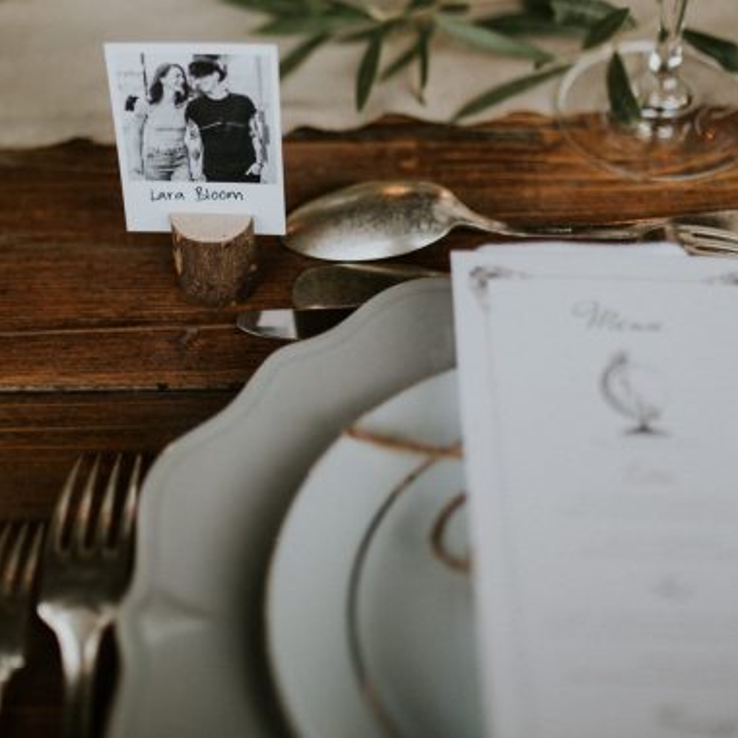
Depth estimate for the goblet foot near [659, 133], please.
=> About 640mm
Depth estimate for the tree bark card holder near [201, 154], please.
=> About 564mm
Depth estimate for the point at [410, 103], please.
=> About 660mm
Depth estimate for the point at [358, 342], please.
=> About 529mm
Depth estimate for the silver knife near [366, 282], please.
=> About 573mm
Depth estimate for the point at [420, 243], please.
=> About 589mm
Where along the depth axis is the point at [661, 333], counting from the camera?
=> About 496mm
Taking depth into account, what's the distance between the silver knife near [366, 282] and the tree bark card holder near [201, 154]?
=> About 68mm
